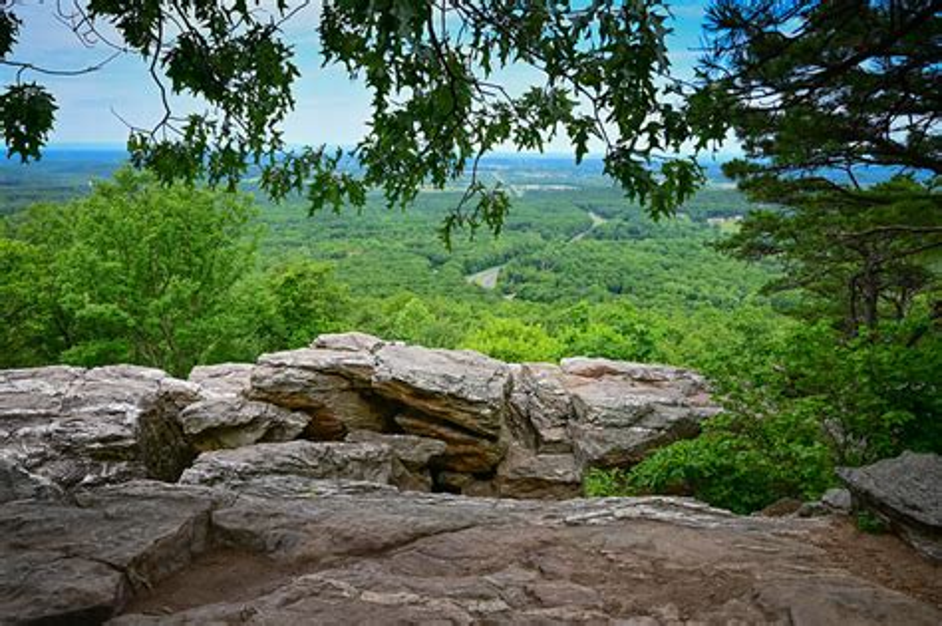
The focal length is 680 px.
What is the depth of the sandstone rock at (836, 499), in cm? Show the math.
Opposite edges: (820, 500), (852, 500)
Real span ≈ 26.4 cm
Apparent span = 852 − 820 = 32 px
Distance = focal length × real span / apparent span = 680 × 26.4 / 32 = 561.0 cm
